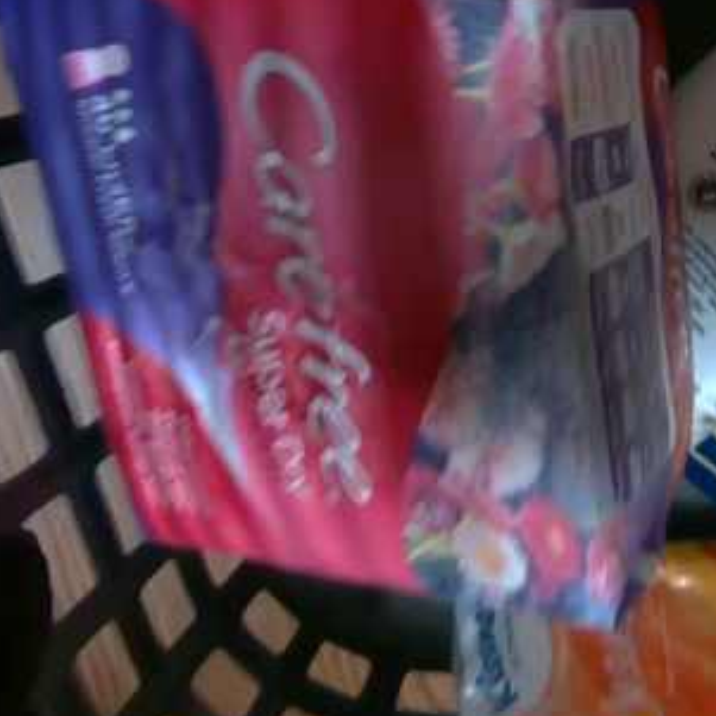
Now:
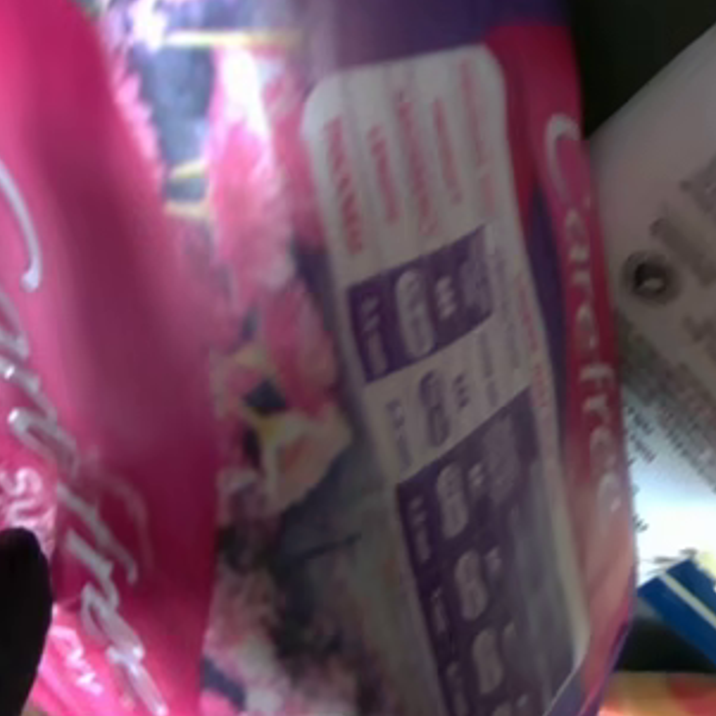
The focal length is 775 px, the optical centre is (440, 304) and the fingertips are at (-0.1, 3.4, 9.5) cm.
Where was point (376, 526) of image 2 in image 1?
[576, 299]
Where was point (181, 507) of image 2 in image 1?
[426, 310]
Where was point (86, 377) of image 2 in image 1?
[359, 220]
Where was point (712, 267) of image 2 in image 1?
out of view
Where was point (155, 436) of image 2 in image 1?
[413, 255]
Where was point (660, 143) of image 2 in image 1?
out of view
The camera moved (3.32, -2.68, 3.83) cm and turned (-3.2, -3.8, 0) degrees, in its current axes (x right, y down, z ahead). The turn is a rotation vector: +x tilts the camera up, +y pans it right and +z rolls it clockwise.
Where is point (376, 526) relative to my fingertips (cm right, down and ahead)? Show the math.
Match in image 1: (576, 299)
Lens distortion: small
Without the rotation = (576, 299) rotated by (3.2, 3.8, 0) degrees = (630, 255)
Parallax in y = 255 - 526 = -271 px
Pixels from centre = 255 - 304 = -49 px
Depth = (focal length * move down - pixels from centre * move ahead) / parallax = (775 * (-2.68) - (-49) * 3.83) / (-271) = (-2077 - (-187.67)) / (-271) = -1889.33 / (-271) = 7.0 cm
Right of the camera = (x - centre x) * depth / focal length = (376 - 440) * 7.0 / 775 = -0.6 cm
Down from the camera = (y - centre y) * depth / focal length = (526 - 304) * 7.0 / 775 = 2.0 cm
Offset = (right, down, depth) - fingertips = (-0.6, 2.0, 7.0) - (-0.1, 3.4, 9.5) = (-0.5, -1.4, -2.5) cm
Between the fingers? no
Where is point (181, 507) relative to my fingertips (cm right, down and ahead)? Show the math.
Match in image 1: (426, 310)
Lens distortion: small
Without the rotation = (426, 310) rotated by (3.2, 3.8, 0) degrees = (477, 267)
Parallax in x = 477 - 181 = 296 px
Pixels from centre = 477 - 440 = 37 px
Depth = (focal length * move right - pixels from centre * move ahead) / parallax = (775 * 3.32 - 37 * 3.83) / 296 = (2573 - 141.71) / 296 = 2431.29 / 296 = 8.2 cm
Right of the camera = (x - centre x) * depth / focal length = (181 - 440) * 8.2 / 775 = -2.7 cm
Down from the camera = (y - centre y) * depth / focal length = (507 - 304) * 8.2 / 775 = 2.1 cm
Offset = (right, down, depth) - fingertips = (-2.7, 2.1, 8.2) - (-0.1, 3.4, 9.5) = (-2.6, -1.3, -1.3) cm
Between the fingers? maybe
